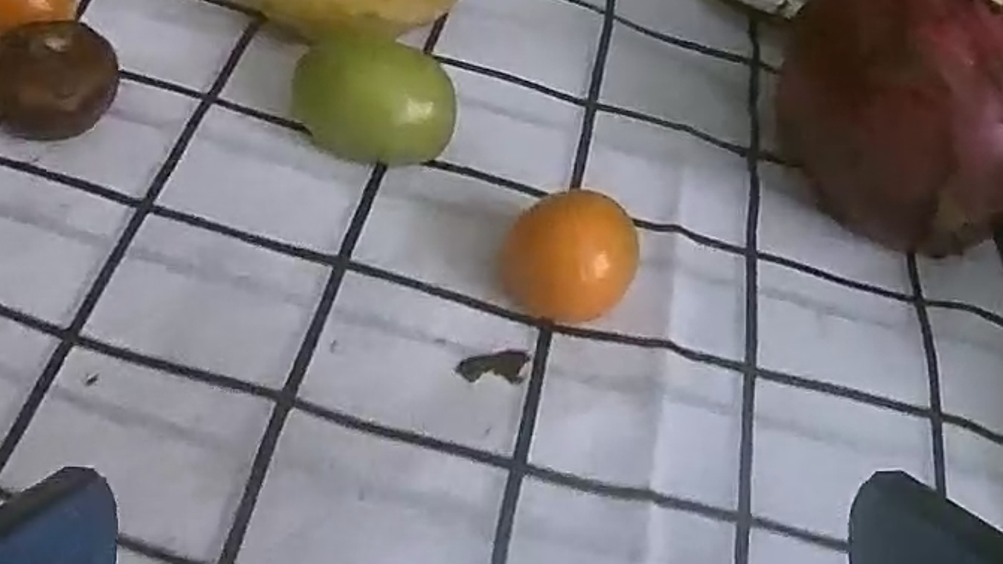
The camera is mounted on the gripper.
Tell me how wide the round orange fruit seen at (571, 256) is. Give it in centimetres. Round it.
roughly 3 cm
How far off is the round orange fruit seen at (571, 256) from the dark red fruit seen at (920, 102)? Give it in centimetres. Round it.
roughly 9 cm
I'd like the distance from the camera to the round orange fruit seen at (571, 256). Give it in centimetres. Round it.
roughly 23 cm
